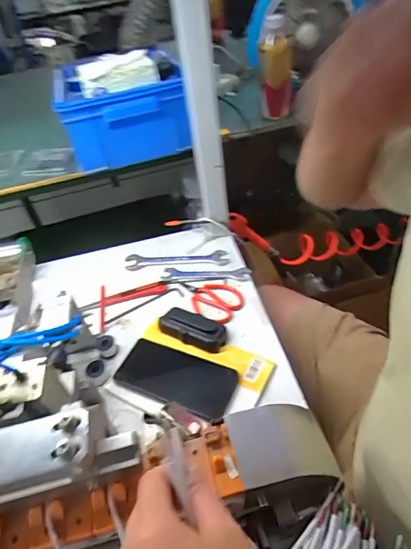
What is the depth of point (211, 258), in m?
0.716
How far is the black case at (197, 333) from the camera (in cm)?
57.5
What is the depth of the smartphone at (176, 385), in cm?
52.9
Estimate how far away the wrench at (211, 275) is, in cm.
68.0
